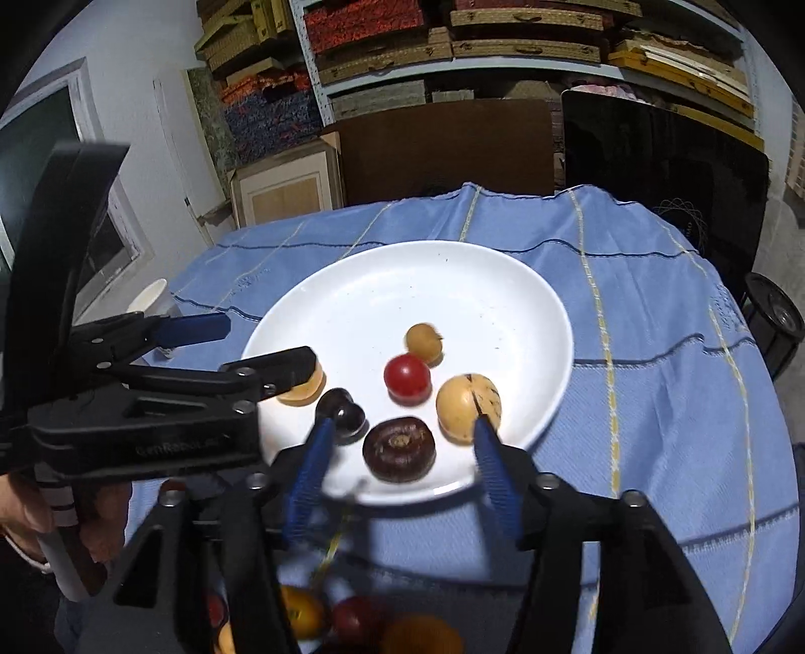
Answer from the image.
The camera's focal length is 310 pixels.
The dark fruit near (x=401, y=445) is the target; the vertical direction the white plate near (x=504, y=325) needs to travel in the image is down.
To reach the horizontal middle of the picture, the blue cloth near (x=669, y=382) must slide left.
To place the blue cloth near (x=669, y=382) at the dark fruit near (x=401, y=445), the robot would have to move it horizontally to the left in the image.
